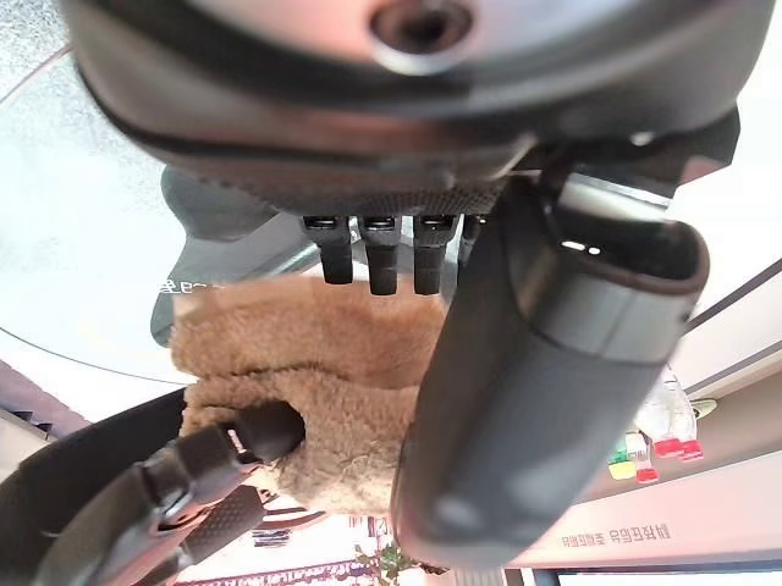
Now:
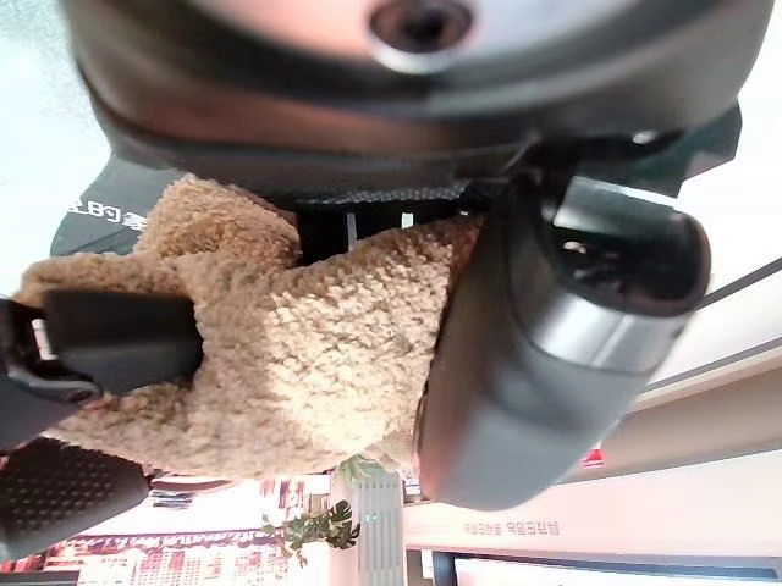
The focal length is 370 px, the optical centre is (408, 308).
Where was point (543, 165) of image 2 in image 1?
on the gripper
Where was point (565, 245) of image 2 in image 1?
on the gripper
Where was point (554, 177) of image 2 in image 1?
on the gripper
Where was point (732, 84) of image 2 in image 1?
on the gripper
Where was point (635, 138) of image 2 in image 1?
on the gripper
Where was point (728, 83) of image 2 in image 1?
on the gripper
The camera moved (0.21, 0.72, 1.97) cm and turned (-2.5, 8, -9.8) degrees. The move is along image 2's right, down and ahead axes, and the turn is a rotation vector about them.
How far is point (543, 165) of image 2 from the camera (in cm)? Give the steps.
Match in image 1: it moves with the camera, so can't triangulate
Depth by eye: about 6.1 cm
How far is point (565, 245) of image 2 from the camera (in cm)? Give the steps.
Match in image 1: it moves with the camera, so can't triangulate
Depth by eye: about 6.2 cm
